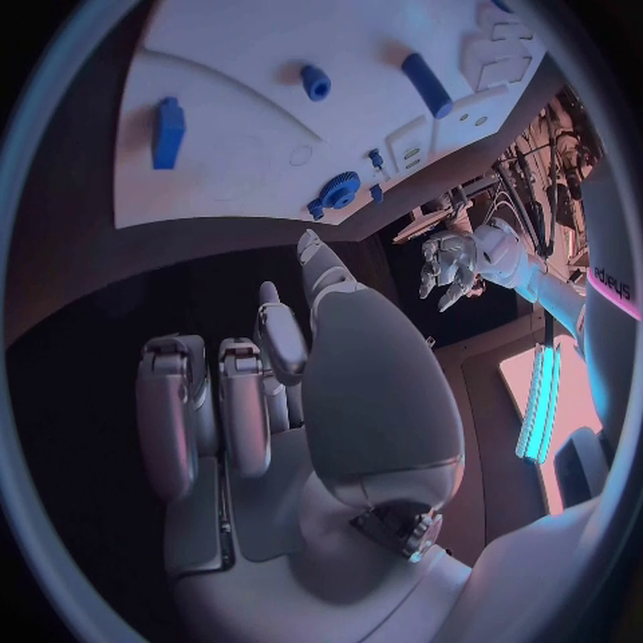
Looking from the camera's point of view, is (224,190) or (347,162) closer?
(224,190)

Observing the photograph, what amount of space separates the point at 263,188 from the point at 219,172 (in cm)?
5.6

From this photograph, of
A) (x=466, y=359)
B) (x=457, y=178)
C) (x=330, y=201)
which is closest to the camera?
(x=330, y=201)

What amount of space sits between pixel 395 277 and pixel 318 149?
255.7 centimetres

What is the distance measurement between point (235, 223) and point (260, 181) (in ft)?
0.227

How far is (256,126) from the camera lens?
0.092 meters

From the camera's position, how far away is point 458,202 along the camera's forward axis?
103.1 centimetres

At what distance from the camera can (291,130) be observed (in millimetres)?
109

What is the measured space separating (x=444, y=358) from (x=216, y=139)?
2.849 meters

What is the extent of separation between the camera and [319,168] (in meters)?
0.172

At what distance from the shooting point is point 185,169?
8.9 centimetres

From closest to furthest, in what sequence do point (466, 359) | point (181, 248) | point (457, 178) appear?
point (181, 248) < point (457, 178) < point (466, 359)

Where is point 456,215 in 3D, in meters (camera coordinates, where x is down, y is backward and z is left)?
(-0.710, -1.147, -1.164)

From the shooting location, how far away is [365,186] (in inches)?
10.44

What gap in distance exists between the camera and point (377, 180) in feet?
0.845

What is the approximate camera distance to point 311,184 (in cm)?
19.5

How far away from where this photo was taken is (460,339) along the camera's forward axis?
7.280ft

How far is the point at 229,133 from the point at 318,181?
0.130 meters

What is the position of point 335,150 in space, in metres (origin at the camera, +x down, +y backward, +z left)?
(-0.140, -0.153, -0.019)

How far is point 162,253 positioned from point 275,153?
0.149 meters

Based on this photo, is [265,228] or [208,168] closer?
[208,168]

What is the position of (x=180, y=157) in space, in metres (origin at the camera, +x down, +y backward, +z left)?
(-0.084, -0.078, 0.088)

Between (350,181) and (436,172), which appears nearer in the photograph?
(350,181)
